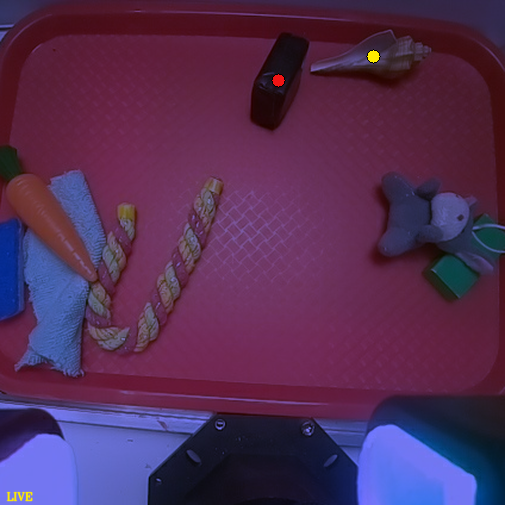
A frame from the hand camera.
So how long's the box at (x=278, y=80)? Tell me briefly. It's 2.6 inches long.
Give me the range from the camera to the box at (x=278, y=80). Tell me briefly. 10.3 inches or so.
